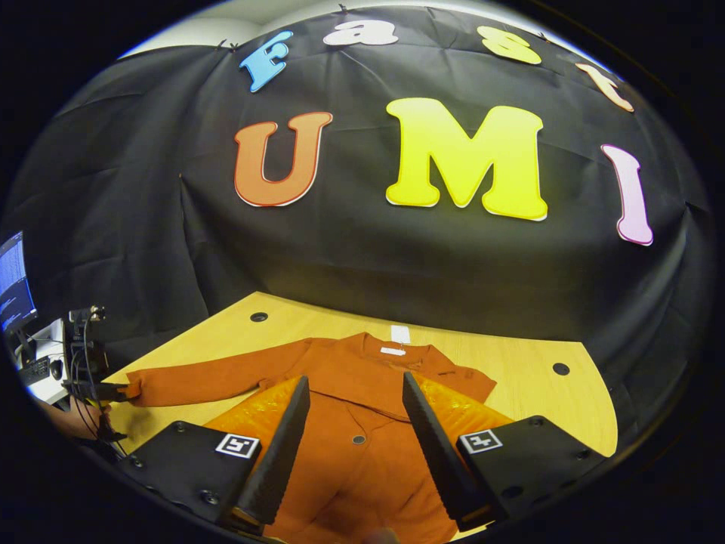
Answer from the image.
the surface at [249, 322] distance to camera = 64.3 cm.
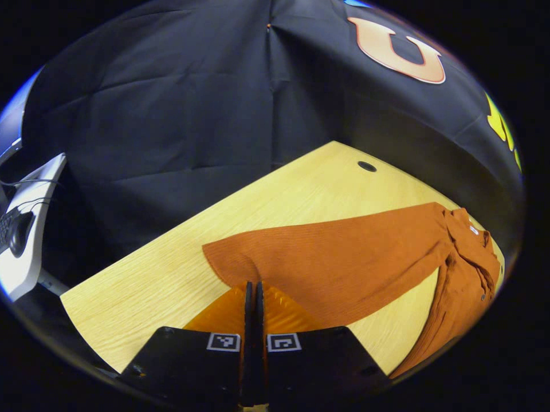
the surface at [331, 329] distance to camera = 6.4 cm.
